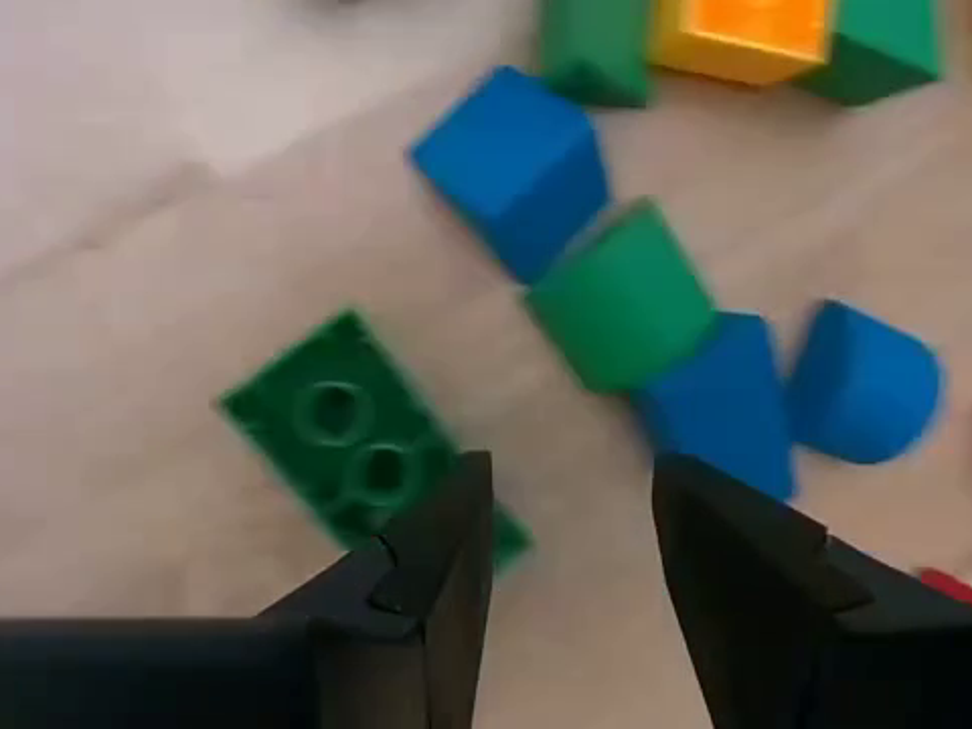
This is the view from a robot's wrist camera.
Is the claw hovering to the left of the rounded green block at (622, 300)? Answer in JSON.
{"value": true}
Is it necessary for the flat green studded block at (349, 436) to move right to become aligned with the motionless gripper? Answer in JSON.
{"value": true}
Which horizontal direction in the frame leads the blue cube at (511, 163) to the flat green studded block at (349, 436)? Answer in JSON.
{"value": "left"}
Judging by the image, which way, down or up, should the blue cube at (511, 163) go to reach the rounded green block at (622, 300)? Answer in JSON.
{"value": "down"}
Which direction on screen, down or up, brings the blue cube at (511, 163) to the flat green studded block at (349, 436)? Answer in JSON.
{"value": "down"}
